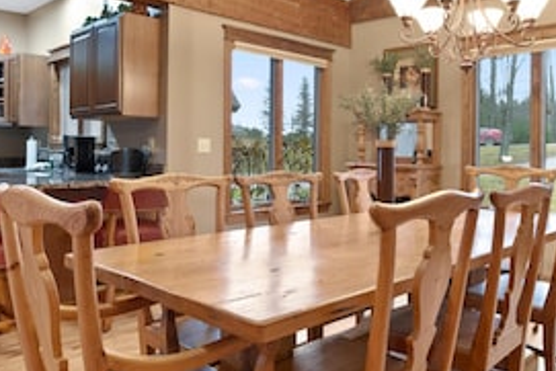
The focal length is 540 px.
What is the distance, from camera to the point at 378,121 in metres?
4.30

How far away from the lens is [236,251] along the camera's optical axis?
2.03m

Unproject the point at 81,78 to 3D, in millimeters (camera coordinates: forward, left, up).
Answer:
(4461, 1515, 858)

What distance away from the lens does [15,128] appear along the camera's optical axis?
6.84 metres

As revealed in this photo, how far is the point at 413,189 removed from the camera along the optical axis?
4545 mm

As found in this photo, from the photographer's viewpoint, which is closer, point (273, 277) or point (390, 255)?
point (390, 255)

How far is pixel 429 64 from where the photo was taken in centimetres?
471

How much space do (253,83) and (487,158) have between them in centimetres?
219

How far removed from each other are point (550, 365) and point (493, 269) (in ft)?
3.03

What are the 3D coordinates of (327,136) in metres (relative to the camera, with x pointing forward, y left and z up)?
(5.38, -0.53, 0.51)

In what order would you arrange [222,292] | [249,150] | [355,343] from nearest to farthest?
[222,292] → [355,343] → [249,150]

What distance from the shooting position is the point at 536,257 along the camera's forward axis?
6.32 ft

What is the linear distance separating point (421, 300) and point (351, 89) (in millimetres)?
4296

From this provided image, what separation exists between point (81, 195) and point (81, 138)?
0.87 metres

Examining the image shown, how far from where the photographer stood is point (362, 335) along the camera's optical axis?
1.89 m

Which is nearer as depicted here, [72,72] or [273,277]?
[273,277]

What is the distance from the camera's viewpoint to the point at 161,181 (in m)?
2.56

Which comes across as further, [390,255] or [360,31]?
[360,31]

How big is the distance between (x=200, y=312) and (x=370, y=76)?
14.1 feet

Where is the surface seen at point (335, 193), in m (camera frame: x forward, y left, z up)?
(5.50, -0.63, -0.08)

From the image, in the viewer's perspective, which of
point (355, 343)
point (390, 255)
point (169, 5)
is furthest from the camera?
point (169, 5)

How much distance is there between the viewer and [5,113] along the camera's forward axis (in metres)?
6.31

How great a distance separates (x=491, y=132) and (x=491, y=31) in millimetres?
2086
